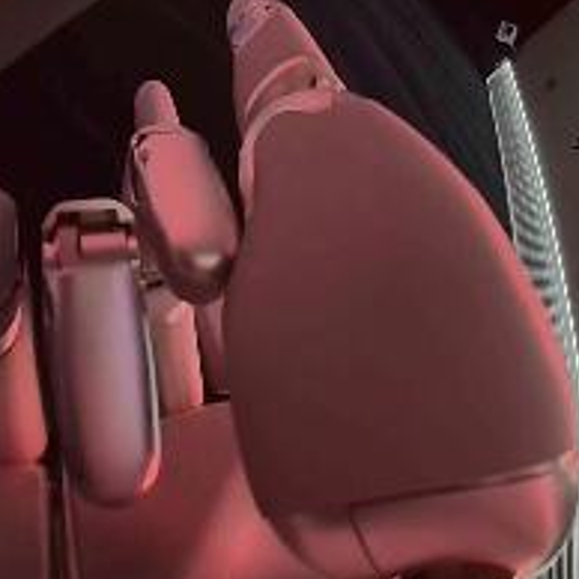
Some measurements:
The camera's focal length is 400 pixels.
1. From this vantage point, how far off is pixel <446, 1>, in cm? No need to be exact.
approx. 243 cm
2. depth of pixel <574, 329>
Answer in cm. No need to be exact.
approx. 146 cm
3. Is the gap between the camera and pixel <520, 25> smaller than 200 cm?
no
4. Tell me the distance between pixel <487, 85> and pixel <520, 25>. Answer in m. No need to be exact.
approx. 0.45 m
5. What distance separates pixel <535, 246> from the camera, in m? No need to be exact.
approx. 1.78 m
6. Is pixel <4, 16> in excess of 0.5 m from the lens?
no
